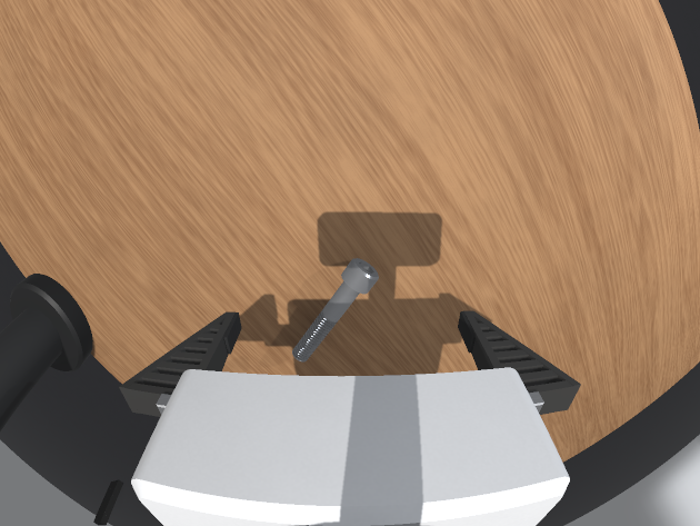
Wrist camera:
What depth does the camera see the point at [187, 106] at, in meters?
approximately 0.161 meters
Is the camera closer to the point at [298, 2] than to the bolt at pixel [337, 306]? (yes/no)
yes
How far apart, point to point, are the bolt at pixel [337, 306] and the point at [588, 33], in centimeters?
approximately 22.9 centimeters
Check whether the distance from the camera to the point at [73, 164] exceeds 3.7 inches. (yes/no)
yes
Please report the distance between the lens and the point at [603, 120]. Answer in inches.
approximately 6.5 inches
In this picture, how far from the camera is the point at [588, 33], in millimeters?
approximately 141 millimeters
